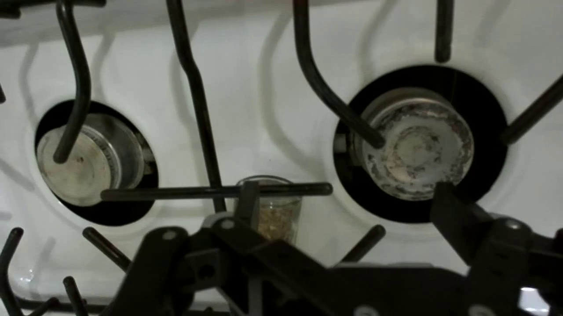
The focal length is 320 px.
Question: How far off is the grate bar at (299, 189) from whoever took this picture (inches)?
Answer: About 6.5 inches.

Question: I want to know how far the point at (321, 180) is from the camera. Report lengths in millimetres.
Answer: About 218 millimetres.

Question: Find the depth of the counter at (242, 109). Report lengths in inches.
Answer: About 8.3 inches.

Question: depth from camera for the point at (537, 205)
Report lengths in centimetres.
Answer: About 19.5 centimetres.

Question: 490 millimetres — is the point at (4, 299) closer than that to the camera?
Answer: Yes.

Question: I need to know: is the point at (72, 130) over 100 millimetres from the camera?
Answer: Yes.

